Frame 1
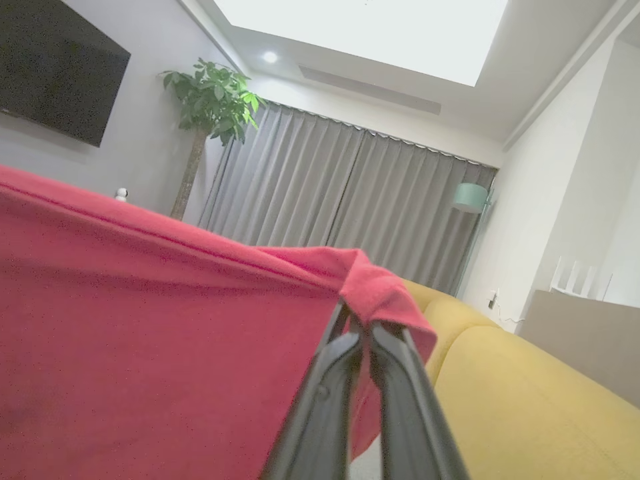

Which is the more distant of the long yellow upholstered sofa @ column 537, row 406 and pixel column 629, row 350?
pixel column 629, row 350
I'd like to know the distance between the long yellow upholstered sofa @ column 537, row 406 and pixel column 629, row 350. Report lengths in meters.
0.41 m
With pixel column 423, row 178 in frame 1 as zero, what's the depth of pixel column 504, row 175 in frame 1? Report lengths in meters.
-0.57 m
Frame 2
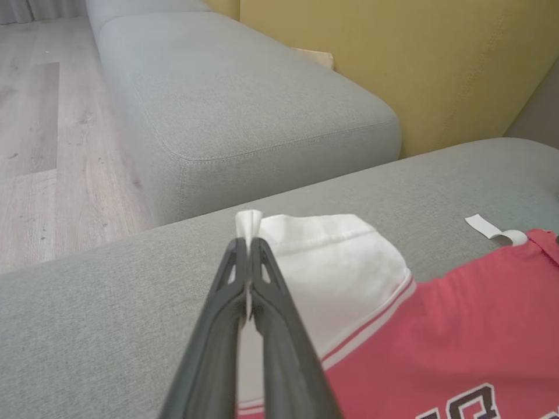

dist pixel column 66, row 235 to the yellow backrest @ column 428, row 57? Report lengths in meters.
0.98 m
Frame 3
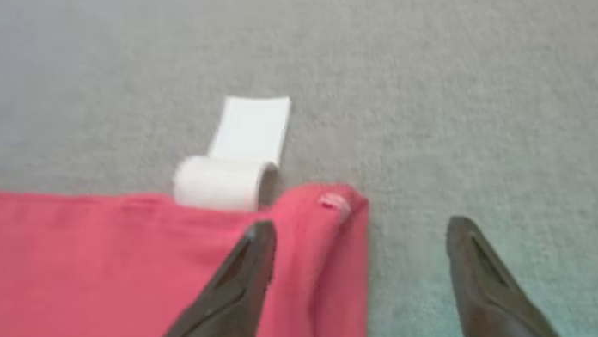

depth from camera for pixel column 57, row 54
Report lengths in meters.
0.22 m
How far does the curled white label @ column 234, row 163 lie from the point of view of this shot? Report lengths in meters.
0.14 m
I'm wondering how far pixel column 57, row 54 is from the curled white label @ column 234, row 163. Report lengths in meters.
0.13 m
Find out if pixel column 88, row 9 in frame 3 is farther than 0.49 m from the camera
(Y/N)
N
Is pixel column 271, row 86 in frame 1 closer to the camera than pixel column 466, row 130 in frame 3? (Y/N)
N
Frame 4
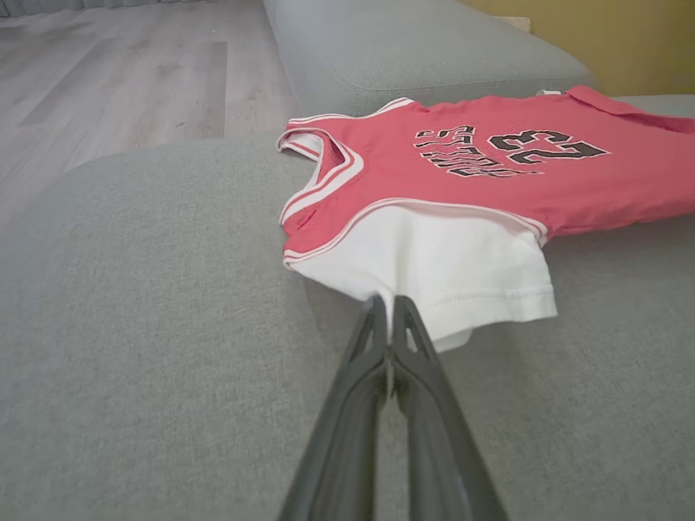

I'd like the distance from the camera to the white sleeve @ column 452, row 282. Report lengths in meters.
0.16 m
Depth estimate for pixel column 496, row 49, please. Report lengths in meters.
0.69 m
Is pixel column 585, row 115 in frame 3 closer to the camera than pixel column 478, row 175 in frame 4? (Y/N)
Y
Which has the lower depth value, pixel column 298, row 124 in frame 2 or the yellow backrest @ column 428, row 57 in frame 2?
pixel column 298, row 124 in frame 2
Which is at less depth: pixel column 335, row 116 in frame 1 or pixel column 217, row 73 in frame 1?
pixel column 217, row 73 in frame 1
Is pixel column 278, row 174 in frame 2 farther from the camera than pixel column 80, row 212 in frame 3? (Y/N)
Y
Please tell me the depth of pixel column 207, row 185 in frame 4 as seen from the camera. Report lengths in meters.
0.33 m
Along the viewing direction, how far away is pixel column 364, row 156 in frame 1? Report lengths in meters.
3.72 m
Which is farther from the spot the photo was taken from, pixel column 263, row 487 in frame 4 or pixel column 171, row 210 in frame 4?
pixel column 171, row 210 in frame 4
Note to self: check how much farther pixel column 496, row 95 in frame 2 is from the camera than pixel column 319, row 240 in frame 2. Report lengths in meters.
0.50 m
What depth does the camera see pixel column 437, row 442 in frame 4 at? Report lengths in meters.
0.06 m
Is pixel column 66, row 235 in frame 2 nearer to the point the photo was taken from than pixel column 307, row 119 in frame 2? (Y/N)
N
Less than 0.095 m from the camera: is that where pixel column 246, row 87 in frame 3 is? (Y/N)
N
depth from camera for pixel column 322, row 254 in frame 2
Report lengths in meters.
0.16 m
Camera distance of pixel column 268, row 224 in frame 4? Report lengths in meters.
0.28 m
